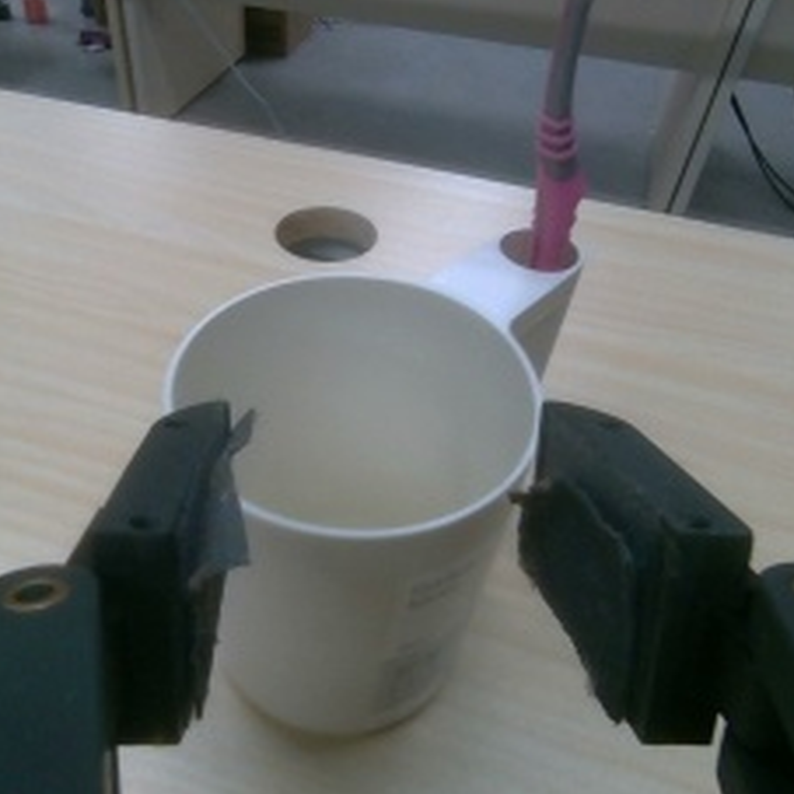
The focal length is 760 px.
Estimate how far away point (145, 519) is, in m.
0.073
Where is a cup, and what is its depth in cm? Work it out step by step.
Position in the image: (379, 365)
Edges: (277, 719), (383, 277)
Apparent size = sqrt((383 - 277)^2 + (719 - 277)^2) = 455 px
Physical size ≈ 11.4 cm
Depth = focal length * physical size / apparent size = 760 * 11.4 / 455 = 19.0 cm
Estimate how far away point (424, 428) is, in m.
0.199
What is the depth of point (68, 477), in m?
0.260
